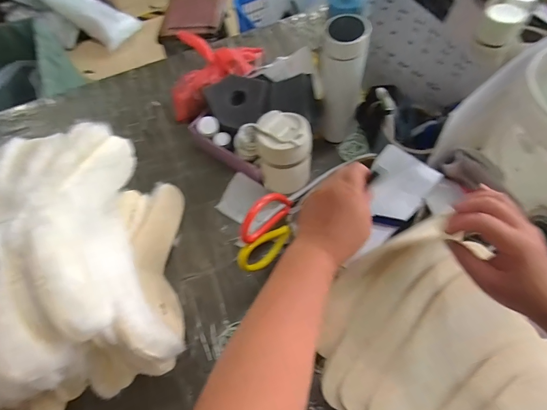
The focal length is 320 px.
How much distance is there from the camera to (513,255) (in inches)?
11.73

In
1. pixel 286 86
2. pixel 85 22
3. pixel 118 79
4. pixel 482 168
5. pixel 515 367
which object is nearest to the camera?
pixel 515 367

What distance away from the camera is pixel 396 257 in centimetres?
37.0

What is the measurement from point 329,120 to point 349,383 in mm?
424

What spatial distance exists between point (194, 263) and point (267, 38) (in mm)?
613

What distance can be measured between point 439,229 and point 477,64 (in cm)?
27.5

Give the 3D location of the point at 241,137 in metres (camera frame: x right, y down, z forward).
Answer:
(-0.052, -0.112, 0.520)

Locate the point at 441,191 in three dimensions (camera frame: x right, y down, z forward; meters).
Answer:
(0.263, -0.022, 0.493)

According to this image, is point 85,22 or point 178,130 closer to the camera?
point 178,130

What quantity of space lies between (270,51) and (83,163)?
592 mm

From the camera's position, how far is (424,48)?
19.94 inches

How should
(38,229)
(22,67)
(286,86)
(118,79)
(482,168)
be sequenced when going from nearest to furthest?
(38,229), (482,168), (286,86), (118,79), (22,67)

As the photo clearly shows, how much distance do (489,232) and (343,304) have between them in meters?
0.175

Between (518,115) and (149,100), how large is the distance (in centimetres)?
69.8

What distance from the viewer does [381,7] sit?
533 millimetres

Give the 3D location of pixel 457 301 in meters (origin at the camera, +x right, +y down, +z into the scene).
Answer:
(0.247, 0.129, 0.423)

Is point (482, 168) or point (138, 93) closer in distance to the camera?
point (482, 168)

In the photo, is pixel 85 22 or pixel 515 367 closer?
pixel 515 367

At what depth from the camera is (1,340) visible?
24.0 centimetres

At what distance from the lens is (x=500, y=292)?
0.311 metres

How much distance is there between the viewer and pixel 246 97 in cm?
59.2

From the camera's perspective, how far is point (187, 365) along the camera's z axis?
45.6 centimetres

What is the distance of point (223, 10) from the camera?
1.304 meters
